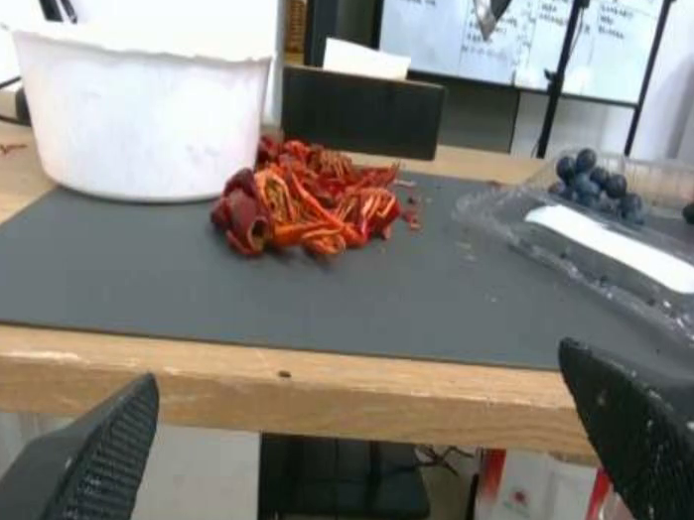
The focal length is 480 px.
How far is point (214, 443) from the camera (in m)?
1.041
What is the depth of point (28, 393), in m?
0.211
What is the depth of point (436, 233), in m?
0.416
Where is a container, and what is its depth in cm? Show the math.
Position in the image: (145, 115)
Opposite edges: (29, 105), (259, 123)
Size in the image = sqrt((259 - 29)^2 + (123 - 105)^2) = 231 px
True size ≈ 18.2 cm
Distance from the camera = focal length * true size / size in the image = 480 * 18.2 / 231 = 37.8 cm
